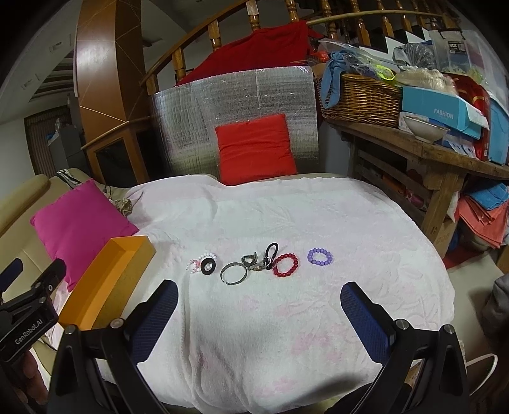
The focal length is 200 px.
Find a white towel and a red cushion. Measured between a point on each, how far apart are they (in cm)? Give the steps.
White towel: pixel (286, 217), depth ≈ 60.2 cm
Red cushion: pixel (254, 150), depth ≈ 99.2 cm
Offset in the image plane ≈ 38.7 cm
Depth offset = 99.2 - 60.2 = 39.0 cm
Straight-line distance = sqrt(offset in the image plane^2 + depth offset^2) = sqrt(38.7^2 + 39.0^2) = 54.9 cm
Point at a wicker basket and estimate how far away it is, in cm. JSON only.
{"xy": [359, 96], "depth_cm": 59.1}
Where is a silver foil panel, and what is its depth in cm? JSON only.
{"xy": [235, 96], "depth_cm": 95.7}
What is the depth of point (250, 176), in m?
0.978
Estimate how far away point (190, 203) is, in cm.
76.1
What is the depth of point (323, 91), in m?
0.634
